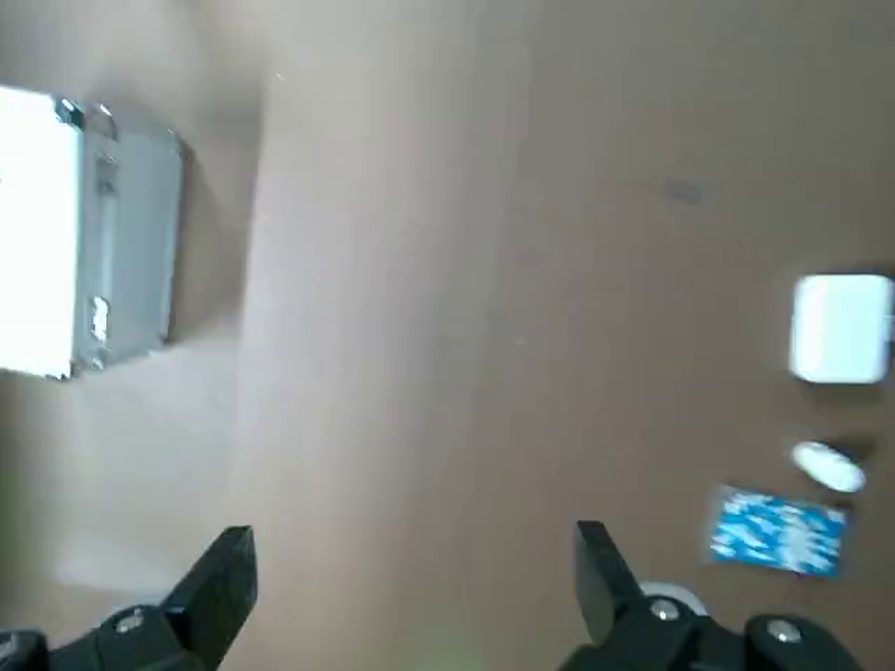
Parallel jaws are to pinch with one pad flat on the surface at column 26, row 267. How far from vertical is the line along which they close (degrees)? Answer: 2
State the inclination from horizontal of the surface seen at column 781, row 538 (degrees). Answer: 3
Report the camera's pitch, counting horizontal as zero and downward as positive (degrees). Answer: 79
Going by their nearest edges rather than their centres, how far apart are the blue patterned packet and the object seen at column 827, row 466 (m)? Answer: 0.022
